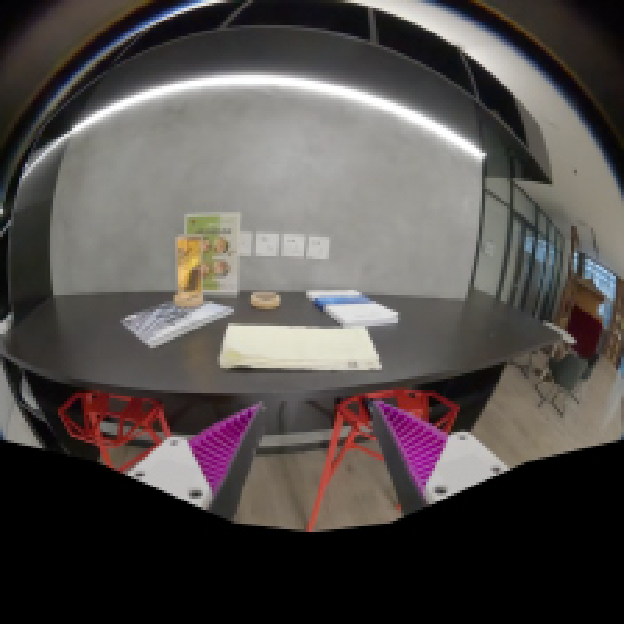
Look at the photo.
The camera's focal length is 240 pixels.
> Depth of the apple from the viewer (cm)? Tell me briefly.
This photo doesn't show any apple.
> Depth of the towel from the viewer (cm)? Tell me briefly.
Close to 54.9 centimeters.
> How far from the camera would you say point column 288, row 201 is (cm)? Tell me briefly.
It's roughly 86.8 centimeters from the lens.
> please estimate depth for point column 107, row 307
(in cm) Tell me briefly.
I'd estimate 65.0 centimeters.
> What's the depth to the grey wall at column 363, row 210 (cm)? Tell me briefly.
It's roughly 94.9 centimeters from the lens.
